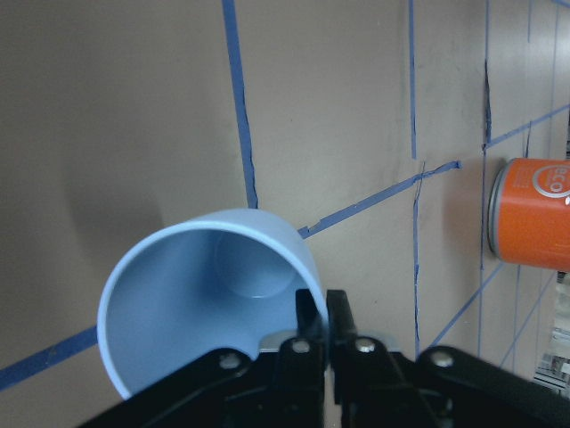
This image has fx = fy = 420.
Question: Is the spot at pixel 305,87 less than 50 cm out from the lens?
A. No
B. Yes
Answer: B.

Question: which is deeper the spot at pixel 218,315 or the spot at pixel 242,401
A. the spot at pixel 242,401
B. the spot at pixel 218,315
Answer: B.

Question: The spot at pixel 445,211 is how far from the spot at pixel 415,399?
A. 85 cm
B. 144 cm
C. 29 cm
D. 50 cm
Answer: D.

Question: Distance from camera: which is greater, the spot at pixel 119,37 or the spot at pixel 445,211?
A. the spot at pixel 119,37
B. the spot at pixel 445,211
Answer: B.

Question: Which lies at a shorter distance from the camera: the spot at pixel 415,399 or the spot at pixel 228,226?
A. the spot at pixel 415,399
B. the spot at pixel 228,226
Answer: A.

Question: Any idea how far the spot at pixel 305,87 is from the spot at pixel 228,226?
A. 29 cm
B. 59 cm
C. 41 cm
D. 20 cm
Answer: D.

